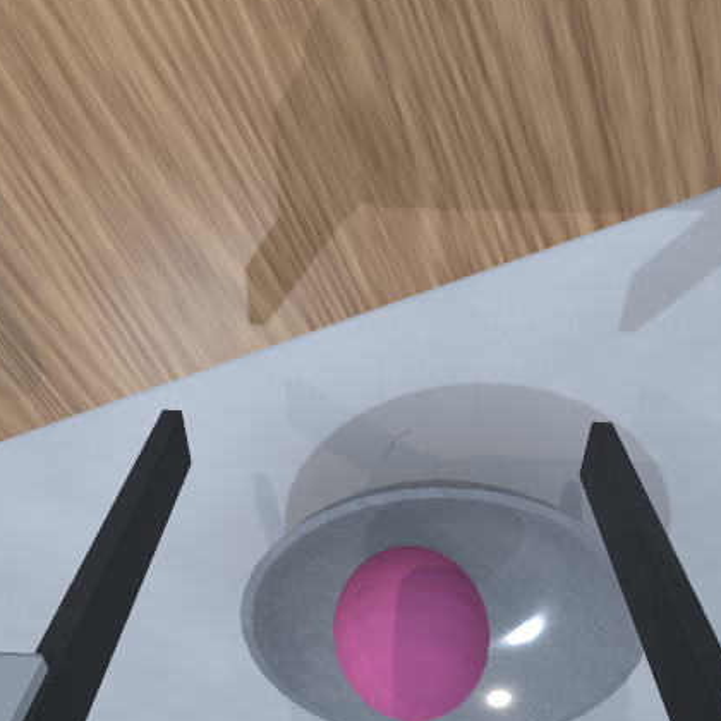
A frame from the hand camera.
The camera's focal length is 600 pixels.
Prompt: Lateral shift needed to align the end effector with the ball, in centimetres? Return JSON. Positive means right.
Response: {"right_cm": 0.7}

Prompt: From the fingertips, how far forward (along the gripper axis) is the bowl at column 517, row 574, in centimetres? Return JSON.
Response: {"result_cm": 2.4}

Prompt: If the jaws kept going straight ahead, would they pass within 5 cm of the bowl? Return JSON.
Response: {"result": false}

